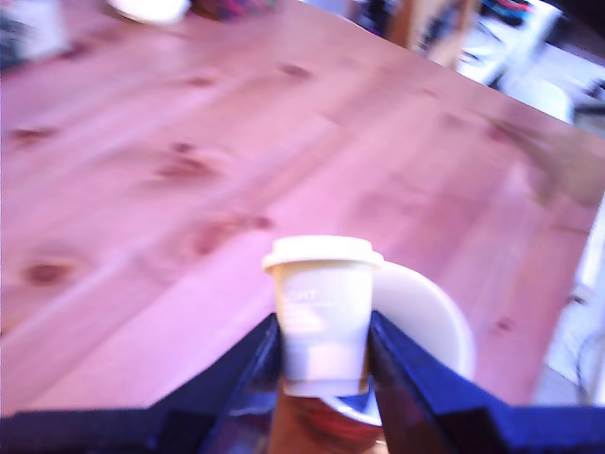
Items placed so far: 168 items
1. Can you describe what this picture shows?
A dark gripper holds a small lidded cup over a round white dish on a knotty wooden table, with a blurry background.
2. How far away does the spot at (324, 312) sit from the point where this was shot? [cm]
It's about 11.9 cm away.
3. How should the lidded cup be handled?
Hold it gently by the sides of its body, keeping it upright and not squeezing too hard.
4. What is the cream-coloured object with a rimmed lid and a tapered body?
It looks like a small toy takeaway coffee cup with a lid.
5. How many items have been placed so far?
So far, 168 items have been placed.
